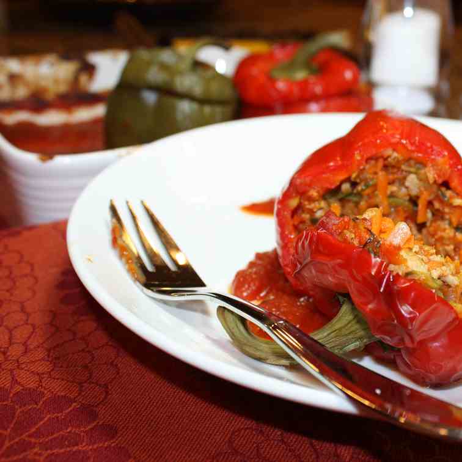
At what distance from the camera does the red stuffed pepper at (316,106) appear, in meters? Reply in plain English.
Its depth is about 0.628 m.

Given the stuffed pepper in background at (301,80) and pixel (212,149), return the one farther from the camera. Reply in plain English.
The stuffed pepper in background at (301,80), by depth.

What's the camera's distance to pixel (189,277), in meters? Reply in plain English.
Looks like 0.394 m.

